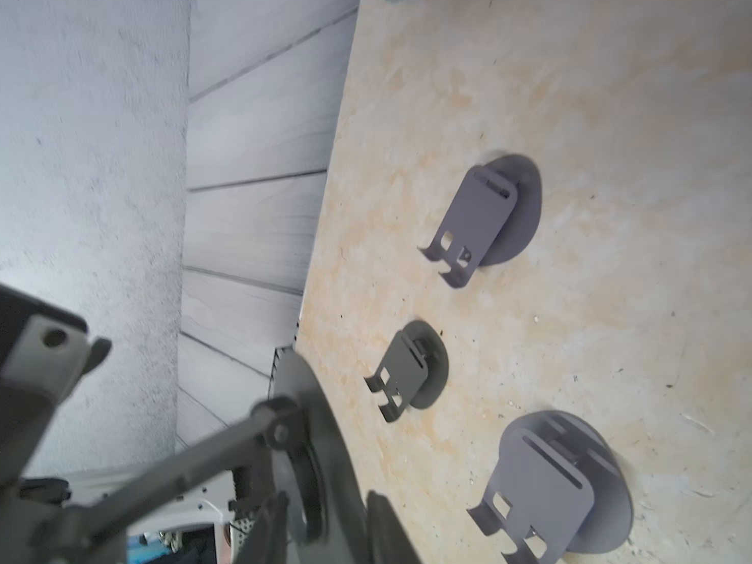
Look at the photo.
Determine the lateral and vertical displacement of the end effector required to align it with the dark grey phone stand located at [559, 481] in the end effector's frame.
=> 5.7 inches right, 3.8 inches down
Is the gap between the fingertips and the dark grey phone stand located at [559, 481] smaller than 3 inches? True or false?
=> False
